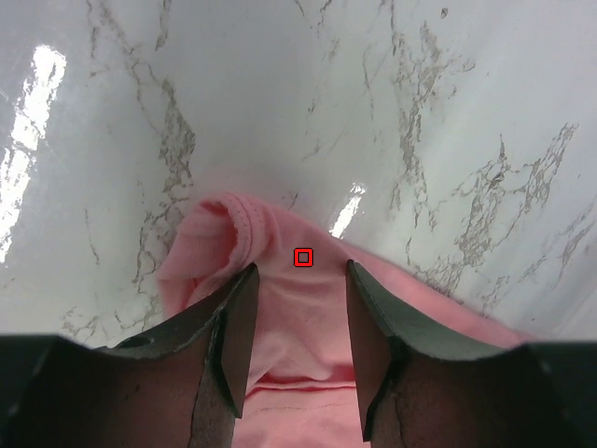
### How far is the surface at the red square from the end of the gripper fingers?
0.7 cm away.

